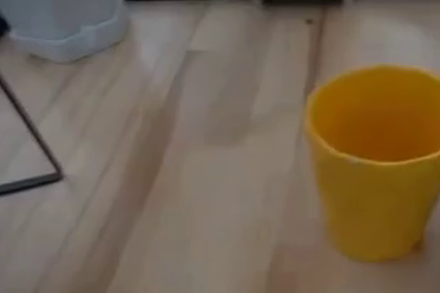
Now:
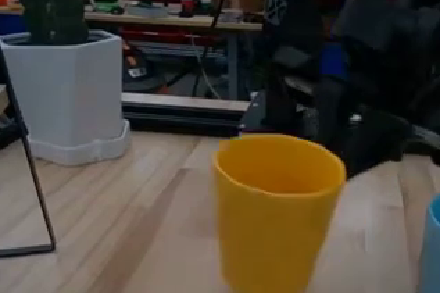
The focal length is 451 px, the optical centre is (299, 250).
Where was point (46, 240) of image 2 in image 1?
[50, 169]
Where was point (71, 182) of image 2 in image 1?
[71, 85]
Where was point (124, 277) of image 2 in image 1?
[139, 205]
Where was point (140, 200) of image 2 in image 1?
[148, 101]
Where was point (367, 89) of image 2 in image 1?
out of view
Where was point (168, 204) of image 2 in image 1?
[179, 103]
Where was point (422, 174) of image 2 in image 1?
out of view
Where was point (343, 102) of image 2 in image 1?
out of view
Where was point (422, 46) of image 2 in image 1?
out of view
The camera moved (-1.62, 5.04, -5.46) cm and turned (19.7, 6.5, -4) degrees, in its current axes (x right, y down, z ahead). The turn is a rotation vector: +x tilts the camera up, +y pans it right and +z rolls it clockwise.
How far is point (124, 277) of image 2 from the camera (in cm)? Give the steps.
Same point in image 1: (139, 205)
Lens distortion: small
Without the rotation = (139, 205) rotated by (-19.7, -6.5, 4) degrees = (72, 350)
Parallax in y = 350 - 277 = 73 px
Pixels from centre = 350 - 250 = 100 px
Depth = (focal length * move down - pixels from centre * move ahead) / parallax = (451 * 5.04 - 100 * (-5.46)) / 73 = (2273.04 - (-546)) / 73 = 2819.04 / 73 = 38.6 cm
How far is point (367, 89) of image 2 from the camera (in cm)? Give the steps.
Same point in image 1: out of view, so can't triangulate
Estimated depth ≈ 34.3 cm
